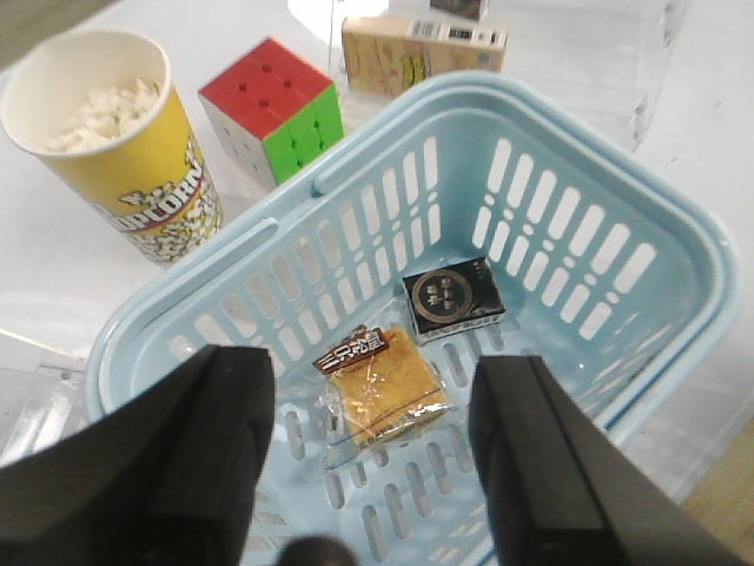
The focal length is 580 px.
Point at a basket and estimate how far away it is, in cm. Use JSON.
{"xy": [616, 276], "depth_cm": 37.8}
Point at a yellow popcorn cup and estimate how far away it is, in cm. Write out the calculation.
Position in the image: (147, 182)
Endpoints: (78, 193), (172, 84)
Apparent size = √((172 - 78)² + (193 - 84)²) = 144 px
Actual size ≈ 10.9 cm
Depth = focal length · actual size / apparent size = 580 · 10.9 / 144 = 43.9 cm
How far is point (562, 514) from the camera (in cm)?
7.3
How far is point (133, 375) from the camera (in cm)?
31.2
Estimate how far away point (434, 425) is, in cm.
45.0
